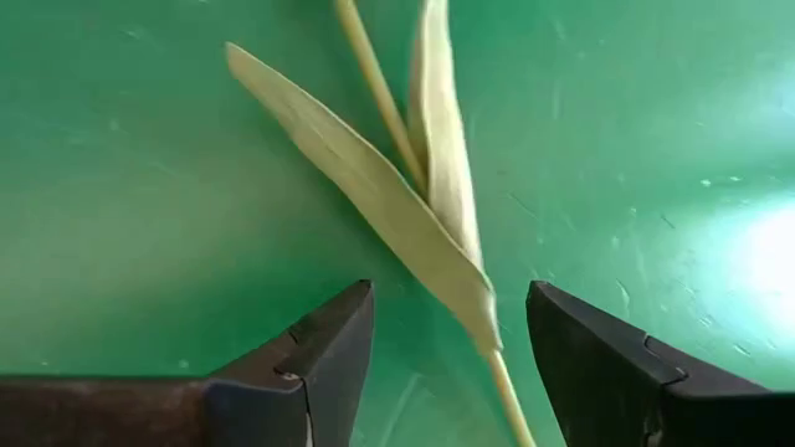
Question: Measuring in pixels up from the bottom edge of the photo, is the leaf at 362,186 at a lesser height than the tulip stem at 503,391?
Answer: no

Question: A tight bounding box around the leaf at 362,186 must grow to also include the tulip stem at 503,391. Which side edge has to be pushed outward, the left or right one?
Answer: right

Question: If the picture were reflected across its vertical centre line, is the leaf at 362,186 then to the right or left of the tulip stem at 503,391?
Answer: right

